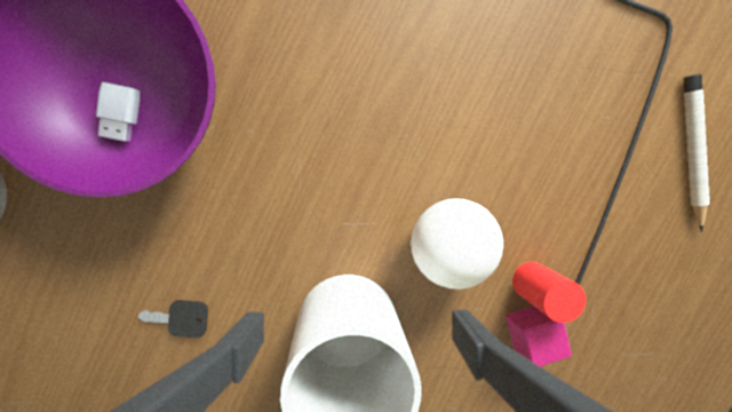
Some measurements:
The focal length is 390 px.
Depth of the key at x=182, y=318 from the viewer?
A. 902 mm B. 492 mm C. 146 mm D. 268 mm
D
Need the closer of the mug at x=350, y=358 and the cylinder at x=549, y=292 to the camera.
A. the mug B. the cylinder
B
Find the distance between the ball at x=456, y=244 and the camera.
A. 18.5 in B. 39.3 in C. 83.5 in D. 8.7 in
D
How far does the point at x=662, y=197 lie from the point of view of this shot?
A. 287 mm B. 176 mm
A
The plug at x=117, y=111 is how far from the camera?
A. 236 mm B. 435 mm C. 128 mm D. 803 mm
A
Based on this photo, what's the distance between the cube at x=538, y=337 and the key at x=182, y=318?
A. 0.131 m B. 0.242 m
B
